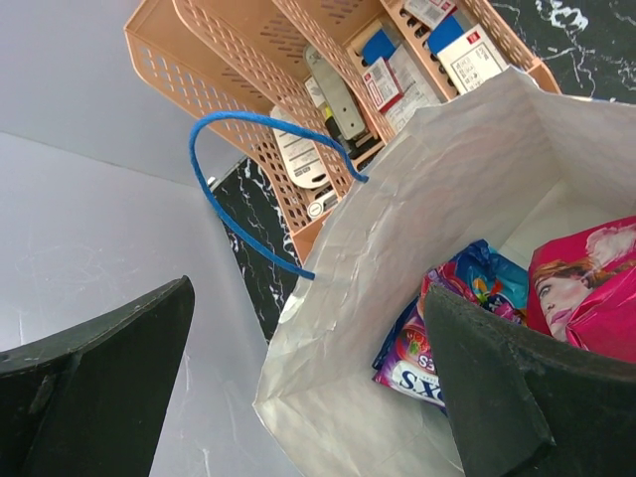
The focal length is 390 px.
Work out how far the spot at pixel (508,138) is from the camera's viewpoint. I need it in cm. 27.7
distance camera the spot at pixel (586,256)
I need it in cm. 23.8
How far would I have to move to get from the spot at pixel (520,425) to the spot at pixel (586,256) in a straight line, in cm? 20.6
Which is more close to camera, the spot at pixel (474,309) or the spot at pixel (430,264)? spot at pixel (474,309)
